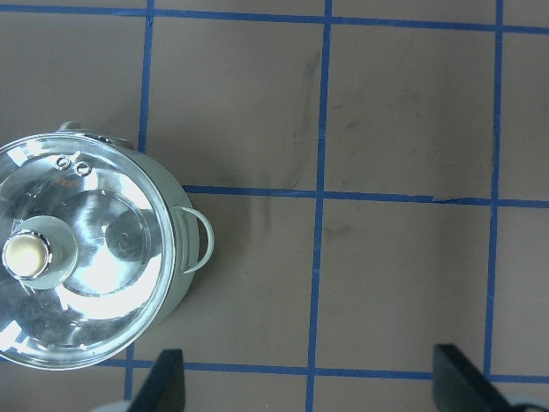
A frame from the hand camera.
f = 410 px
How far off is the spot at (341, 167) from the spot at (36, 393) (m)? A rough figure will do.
approx. 0.51 m
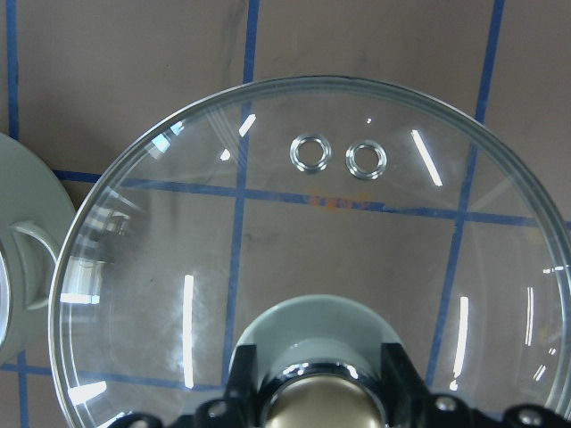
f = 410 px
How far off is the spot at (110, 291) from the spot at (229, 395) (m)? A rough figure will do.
approx. 0.12 m
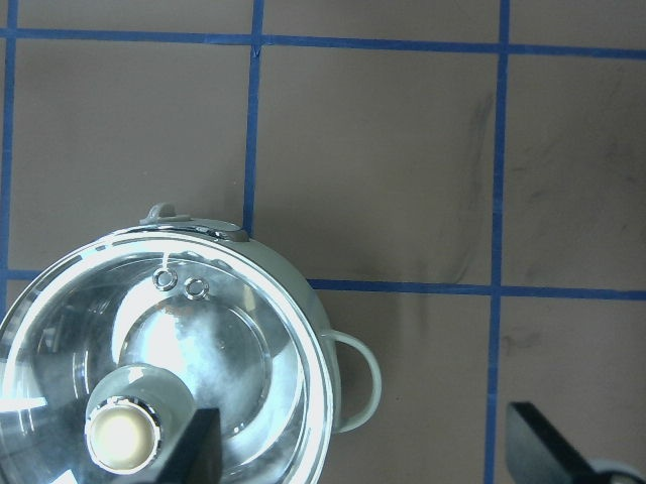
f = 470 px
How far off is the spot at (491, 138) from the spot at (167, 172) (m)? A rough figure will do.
approx. 0.32 m
